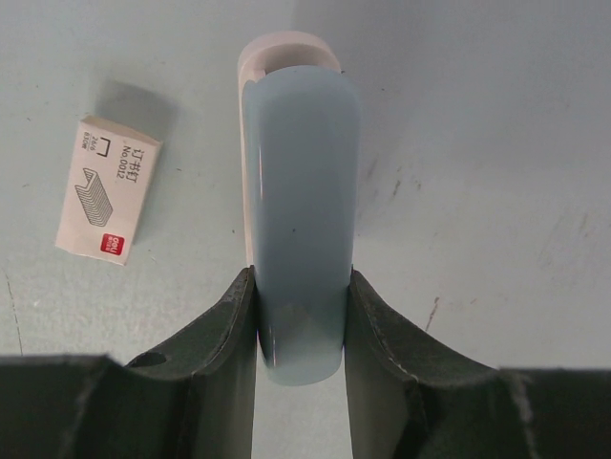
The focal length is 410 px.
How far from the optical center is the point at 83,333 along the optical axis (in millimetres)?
205

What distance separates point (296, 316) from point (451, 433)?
81mm

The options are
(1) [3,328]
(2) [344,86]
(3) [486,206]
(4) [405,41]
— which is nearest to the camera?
(2) [344,86]

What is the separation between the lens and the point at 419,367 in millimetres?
67

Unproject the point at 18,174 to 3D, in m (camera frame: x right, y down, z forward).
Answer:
(-0.125, -0.024, 0.178)

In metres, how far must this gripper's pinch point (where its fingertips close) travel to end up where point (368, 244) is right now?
0.051

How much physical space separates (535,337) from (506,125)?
0.361ft

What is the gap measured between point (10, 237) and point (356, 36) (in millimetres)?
176

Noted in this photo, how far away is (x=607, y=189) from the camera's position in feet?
0.596

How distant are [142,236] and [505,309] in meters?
0.178

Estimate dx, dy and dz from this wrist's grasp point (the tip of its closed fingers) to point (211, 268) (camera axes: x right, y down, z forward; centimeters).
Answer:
(-4.3, 0.1, 4.4)

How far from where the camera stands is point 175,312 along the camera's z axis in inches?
7.94

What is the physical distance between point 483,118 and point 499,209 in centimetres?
4.2

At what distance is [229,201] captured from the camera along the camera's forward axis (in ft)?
0.598

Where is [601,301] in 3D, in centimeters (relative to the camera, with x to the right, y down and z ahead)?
(14.7, 3.6, 20.1)

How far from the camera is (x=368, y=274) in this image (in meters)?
0.195

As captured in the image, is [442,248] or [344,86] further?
[442,248]

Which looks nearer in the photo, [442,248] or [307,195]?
[307,195]

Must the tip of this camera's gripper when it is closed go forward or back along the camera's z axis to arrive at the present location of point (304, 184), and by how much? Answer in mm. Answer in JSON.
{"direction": "back", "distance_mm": 46}

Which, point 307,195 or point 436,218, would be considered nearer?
point 307,195

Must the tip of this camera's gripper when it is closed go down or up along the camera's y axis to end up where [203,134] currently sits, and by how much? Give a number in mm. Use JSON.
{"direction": "up", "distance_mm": 57}

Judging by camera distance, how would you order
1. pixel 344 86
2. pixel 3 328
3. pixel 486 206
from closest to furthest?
pixel 344 86 < pixel 486 206 < pixel 3 328

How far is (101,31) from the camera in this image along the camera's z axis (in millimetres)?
158

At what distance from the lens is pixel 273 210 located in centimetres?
10.6

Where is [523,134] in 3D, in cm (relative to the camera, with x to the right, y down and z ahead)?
(9.2, -4.0, 17.3)

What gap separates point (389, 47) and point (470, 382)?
151 millimetres

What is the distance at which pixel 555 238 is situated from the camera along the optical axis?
190 mm
